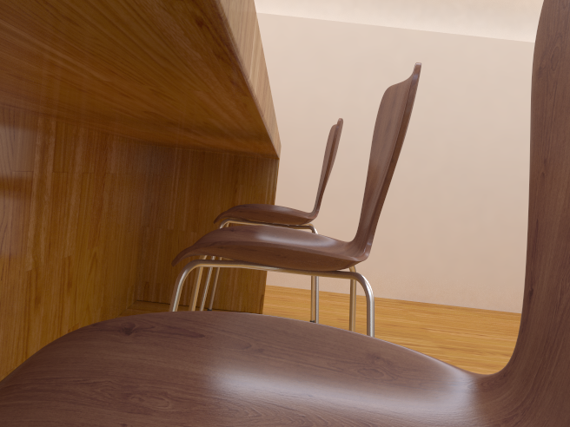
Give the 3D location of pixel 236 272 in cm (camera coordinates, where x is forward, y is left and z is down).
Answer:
(273, 17, 21)

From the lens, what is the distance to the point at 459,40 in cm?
345

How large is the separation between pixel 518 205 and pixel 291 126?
1079mm

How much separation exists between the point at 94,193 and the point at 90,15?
5.45 ft

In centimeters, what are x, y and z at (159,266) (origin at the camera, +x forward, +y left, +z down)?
(273, 45, 19)

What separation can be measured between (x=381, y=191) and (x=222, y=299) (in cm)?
162

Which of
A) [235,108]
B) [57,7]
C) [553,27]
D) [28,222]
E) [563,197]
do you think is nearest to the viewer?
[57,7]

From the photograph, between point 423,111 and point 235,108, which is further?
point 423,111

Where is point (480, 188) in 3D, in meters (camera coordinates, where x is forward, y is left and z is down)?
(3.48, -0.88, -0.11)

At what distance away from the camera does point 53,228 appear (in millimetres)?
1638

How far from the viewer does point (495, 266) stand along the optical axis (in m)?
3.50

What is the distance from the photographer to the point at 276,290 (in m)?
3.37

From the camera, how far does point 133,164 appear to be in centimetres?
241

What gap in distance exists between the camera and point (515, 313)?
3476 mm

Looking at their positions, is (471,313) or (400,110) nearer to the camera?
(400,110)

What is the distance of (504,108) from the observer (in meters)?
3.46

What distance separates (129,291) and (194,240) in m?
0.30

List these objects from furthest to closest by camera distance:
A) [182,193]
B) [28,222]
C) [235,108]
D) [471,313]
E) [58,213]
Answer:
[471,313] > [182,193] > [58,213] > [28,222] > [235,108]

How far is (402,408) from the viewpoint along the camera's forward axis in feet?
1.48

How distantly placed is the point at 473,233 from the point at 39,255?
2354 millimetres

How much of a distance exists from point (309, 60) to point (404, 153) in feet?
1.94

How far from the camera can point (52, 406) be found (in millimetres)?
399
